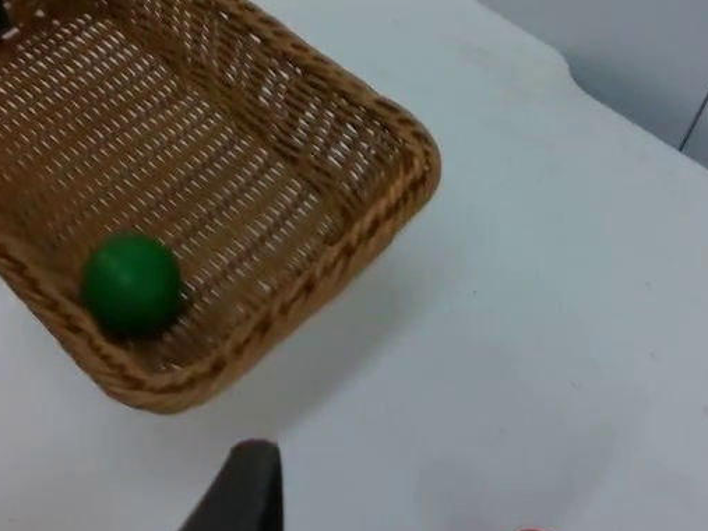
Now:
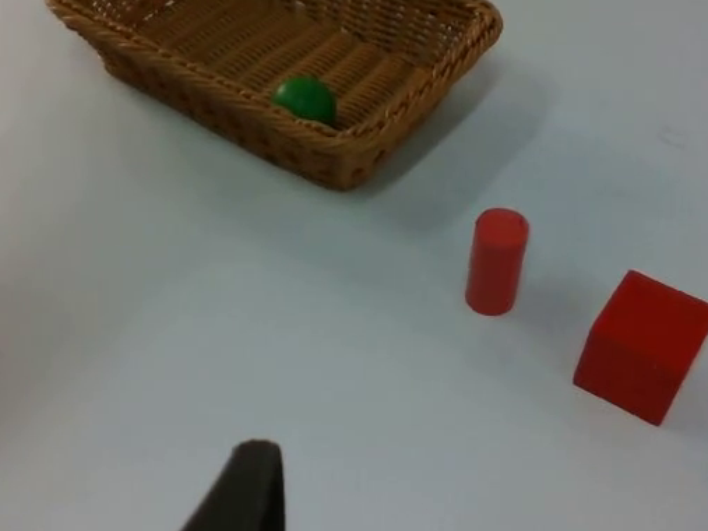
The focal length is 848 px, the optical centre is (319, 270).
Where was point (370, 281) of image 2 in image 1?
out of view
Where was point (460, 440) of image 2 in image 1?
out of view
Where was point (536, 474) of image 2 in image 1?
out of view
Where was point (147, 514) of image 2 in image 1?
out of view
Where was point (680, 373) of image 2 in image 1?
out of view
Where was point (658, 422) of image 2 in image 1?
out of view
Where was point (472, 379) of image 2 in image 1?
out of view
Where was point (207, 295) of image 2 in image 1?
out of view
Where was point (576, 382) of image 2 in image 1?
out of view
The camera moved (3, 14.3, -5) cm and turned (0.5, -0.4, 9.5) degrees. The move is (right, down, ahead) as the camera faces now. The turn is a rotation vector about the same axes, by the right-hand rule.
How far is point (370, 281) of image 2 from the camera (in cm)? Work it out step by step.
Match in image 1: out of view, so can't triangulate
Estimated depth ≈ 50.6 cm
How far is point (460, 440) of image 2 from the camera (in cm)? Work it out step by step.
Match in image 1: out of view, so can't triangulate
Estimated depth ≈ 43.5 cm
